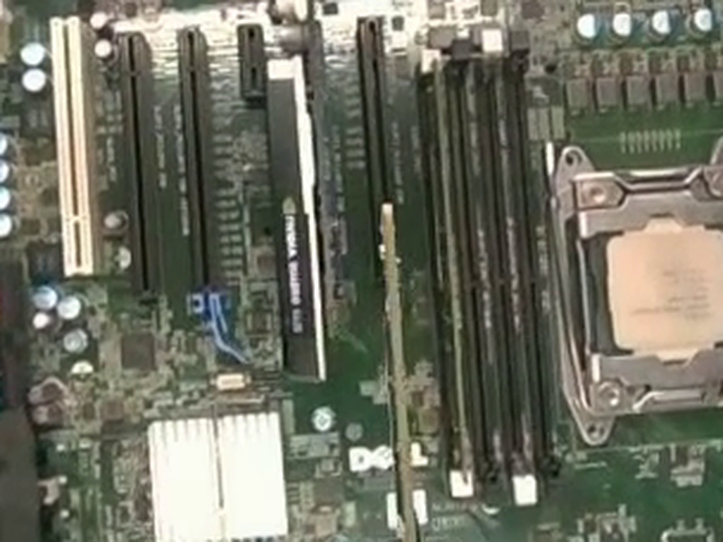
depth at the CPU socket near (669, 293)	322 millimetres
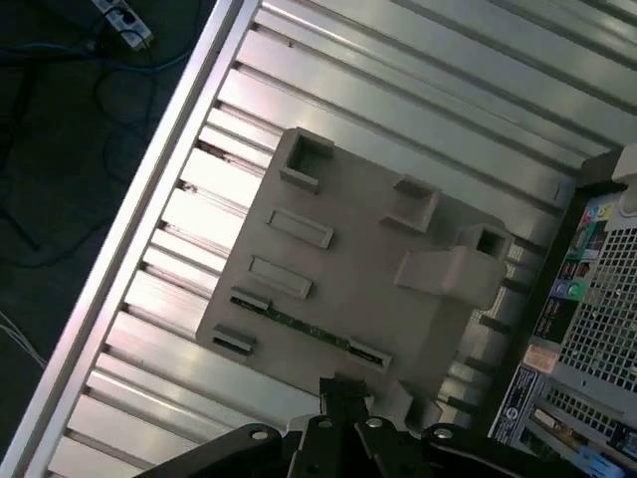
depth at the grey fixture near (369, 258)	345 millimetres
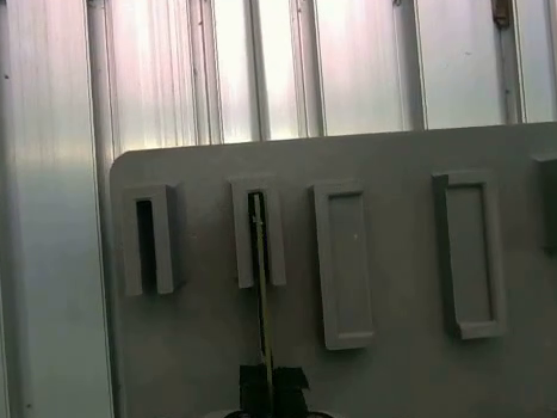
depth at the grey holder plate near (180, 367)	171 millimetres
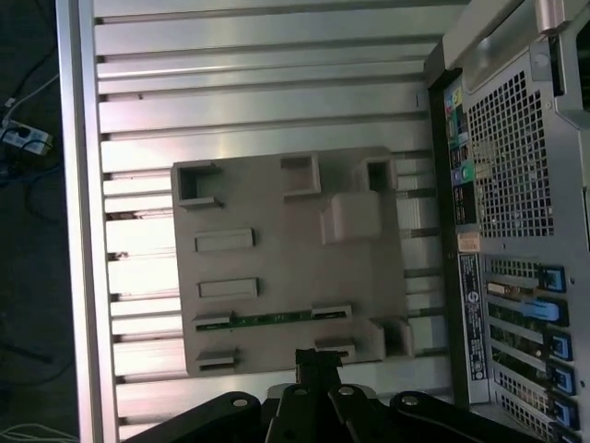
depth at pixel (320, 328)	350 millimetres
